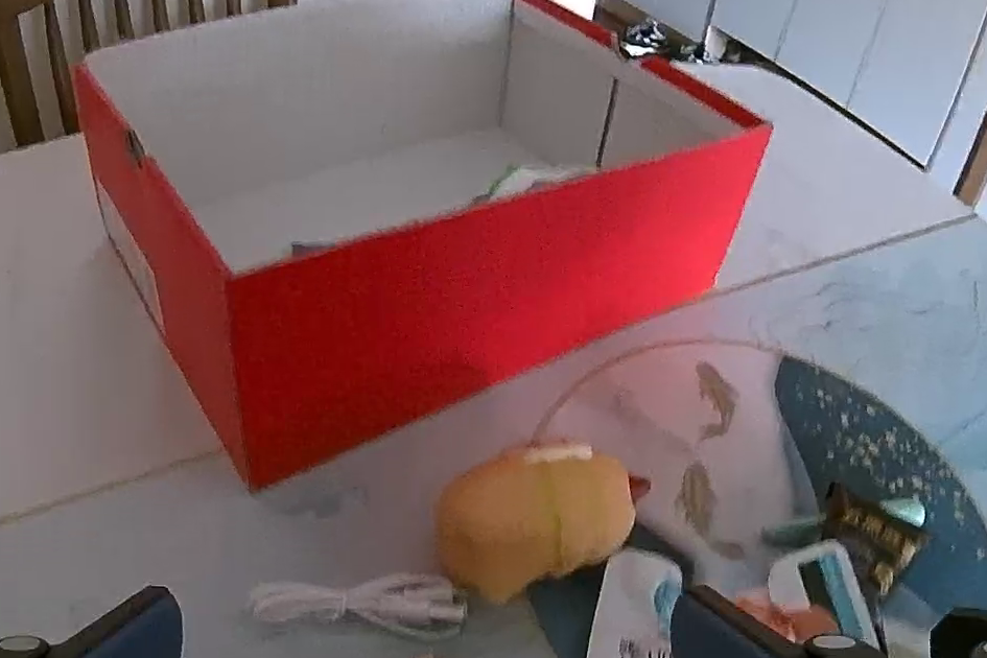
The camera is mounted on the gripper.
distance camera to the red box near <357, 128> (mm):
461
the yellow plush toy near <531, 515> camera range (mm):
256
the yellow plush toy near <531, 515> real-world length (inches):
2.9
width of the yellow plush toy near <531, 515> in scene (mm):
47
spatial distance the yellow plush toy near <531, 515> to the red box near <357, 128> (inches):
11.9
